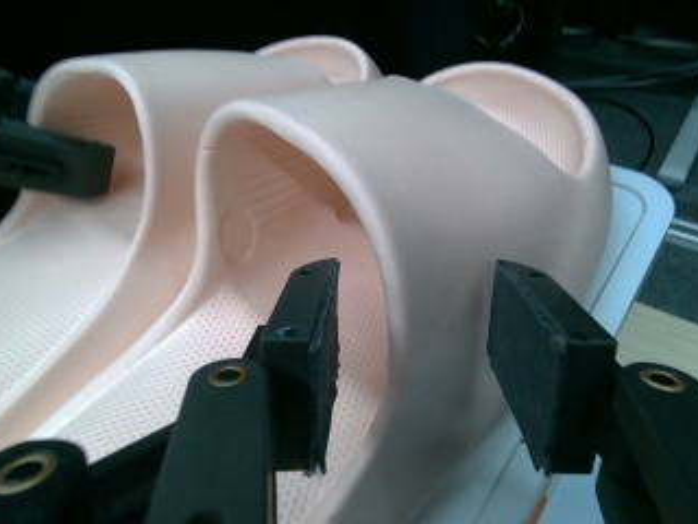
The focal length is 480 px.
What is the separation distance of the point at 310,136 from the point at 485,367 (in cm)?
6.3

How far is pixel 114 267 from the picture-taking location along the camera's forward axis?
17.6 cm

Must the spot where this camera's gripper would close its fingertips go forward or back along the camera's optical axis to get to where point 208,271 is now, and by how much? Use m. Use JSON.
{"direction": "forward", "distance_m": 0.035}

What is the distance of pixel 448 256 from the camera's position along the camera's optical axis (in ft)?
0.34

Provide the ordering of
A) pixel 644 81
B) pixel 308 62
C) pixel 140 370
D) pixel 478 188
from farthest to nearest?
pixel 644 81
pixel 308 62
pixel 140 370
pixel 478 188

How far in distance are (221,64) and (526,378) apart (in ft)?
0.51

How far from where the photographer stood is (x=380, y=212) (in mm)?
90

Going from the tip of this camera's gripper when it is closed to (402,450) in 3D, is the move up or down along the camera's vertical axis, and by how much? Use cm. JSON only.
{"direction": "down", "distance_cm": 3.7}

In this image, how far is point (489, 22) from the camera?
1.53m

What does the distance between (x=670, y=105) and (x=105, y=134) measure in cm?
178.5

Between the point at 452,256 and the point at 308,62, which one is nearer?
the point at 452,256

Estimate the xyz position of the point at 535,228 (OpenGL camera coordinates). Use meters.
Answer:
(0.050, 0.009, -0.124)

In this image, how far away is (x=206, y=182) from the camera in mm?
137

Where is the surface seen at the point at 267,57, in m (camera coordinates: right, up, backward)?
(-0.035, 0.089, -0.207)

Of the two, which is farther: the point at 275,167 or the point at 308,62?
the point at 308,62

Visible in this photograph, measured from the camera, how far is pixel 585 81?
1679mm

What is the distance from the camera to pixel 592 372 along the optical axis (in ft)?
0.22

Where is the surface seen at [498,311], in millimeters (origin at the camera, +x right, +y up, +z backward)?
(30, -10, -92)

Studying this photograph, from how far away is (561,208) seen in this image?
0.14 metres

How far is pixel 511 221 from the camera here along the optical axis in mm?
115

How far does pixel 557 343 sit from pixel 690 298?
4.123 feet

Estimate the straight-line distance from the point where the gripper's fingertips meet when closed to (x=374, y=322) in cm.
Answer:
2.7

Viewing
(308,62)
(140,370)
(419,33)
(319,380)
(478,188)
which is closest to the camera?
(319,380)

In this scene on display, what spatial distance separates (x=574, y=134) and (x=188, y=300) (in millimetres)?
143

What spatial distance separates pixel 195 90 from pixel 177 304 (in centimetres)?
7.1

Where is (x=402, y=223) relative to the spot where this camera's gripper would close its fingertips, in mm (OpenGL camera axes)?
(-2, 15, 13)

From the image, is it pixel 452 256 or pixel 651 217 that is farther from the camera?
pixel 651 217
